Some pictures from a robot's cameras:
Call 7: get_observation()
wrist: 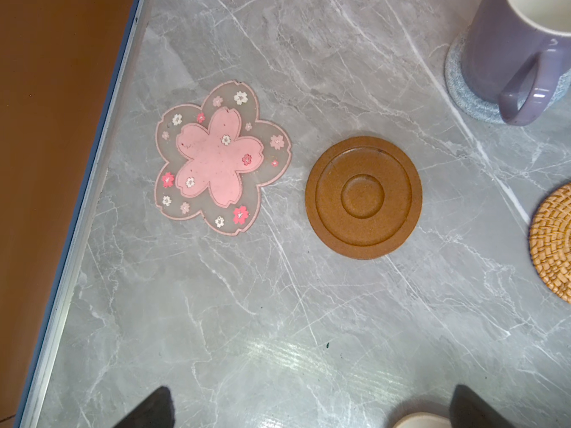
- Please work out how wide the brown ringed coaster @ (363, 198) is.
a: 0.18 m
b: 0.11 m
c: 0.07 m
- b
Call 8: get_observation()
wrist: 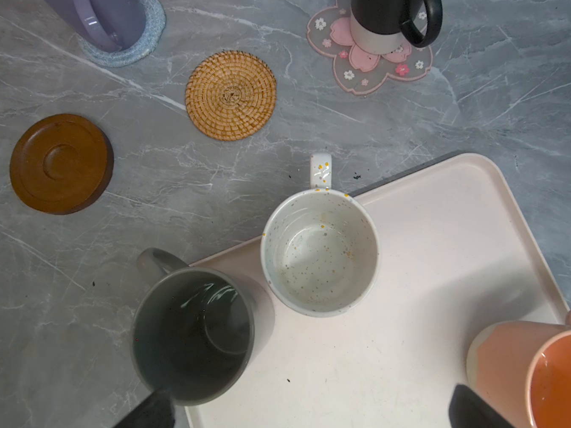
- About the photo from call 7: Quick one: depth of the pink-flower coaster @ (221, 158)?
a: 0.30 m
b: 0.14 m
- a
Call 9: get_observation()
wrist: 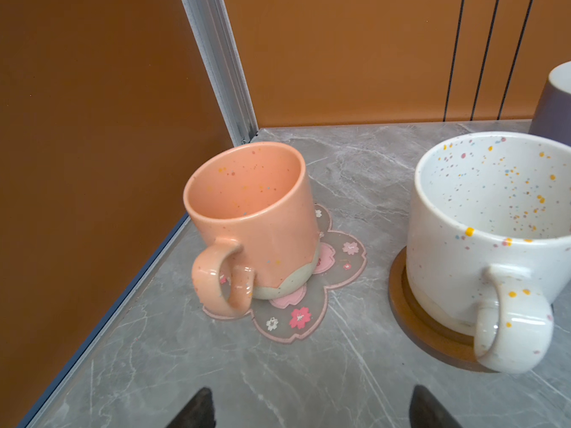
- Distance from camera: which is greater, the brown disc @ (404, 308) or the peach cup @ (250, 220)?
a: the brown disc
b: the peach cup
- a
